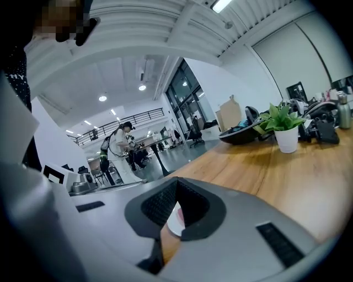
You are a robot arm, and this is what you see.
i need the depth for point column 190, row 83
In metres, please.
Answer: 4.000 metres
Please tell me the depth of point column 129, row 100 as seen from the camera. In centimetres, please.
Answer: 546.5 centimetres
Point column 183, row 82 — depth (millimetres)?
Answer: 4382 millimetres
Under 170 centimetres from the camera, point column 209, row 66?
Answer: no
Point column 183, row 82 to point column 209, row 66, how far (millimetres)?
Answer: 2195 millimetres
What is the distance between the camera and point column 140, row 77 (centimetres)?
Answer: 398.6 centimetres
